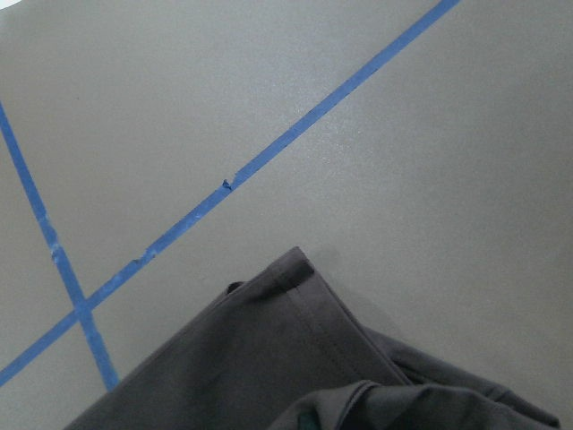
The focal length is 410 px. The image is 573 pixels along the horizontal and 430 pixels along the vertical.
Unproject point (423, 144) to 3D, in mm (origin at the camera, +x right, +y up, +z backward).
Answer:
(82, 41, -249)

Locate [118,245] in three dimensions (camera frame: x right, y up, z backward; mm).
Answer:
(-119, -23, -291)

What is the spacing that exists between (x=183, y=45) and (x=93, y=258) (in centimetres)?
19.3

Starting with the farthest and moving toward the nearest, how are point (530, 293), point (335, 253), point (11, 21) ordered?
point (11, 21)
point (335, 253)
point (530, 293)

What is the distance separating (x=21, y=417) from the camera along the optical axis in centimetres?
26.2

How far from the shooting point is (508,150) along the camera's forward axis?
0.759 ft

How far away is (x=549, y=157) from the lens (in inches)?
8.80

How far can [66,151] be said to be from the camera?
13.75 inches

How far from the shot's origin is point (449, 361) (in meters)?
0.199

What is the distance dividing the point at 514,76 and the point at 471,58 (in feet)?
0.095

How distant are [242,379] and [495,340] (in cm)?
13.0

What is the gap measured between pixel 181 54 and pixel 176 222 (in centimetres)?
15.8

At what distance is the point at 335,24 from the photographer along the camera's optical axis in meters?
0.311

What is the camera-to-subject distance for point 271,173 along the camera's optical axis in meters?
0.275

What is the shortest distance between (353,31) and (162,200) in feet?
0.605

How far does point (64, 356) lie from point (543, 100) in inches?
13.14

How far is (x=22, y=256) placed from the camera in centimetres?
31.7

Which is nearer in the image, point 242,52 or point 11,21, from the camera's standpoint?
point 242,52

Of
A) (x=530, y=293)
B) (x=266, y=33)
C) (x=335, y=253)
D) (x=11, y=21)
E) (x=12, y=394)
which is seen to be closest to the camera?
(x=530, y=293)

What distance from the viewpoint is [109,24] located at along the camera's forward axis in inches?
15.95

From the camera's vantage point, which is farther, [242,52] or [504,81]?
[242,52]

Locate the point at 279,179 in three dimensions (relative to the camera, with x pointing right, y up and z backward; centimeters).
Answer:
(-0.5, 2.2, -27.1)
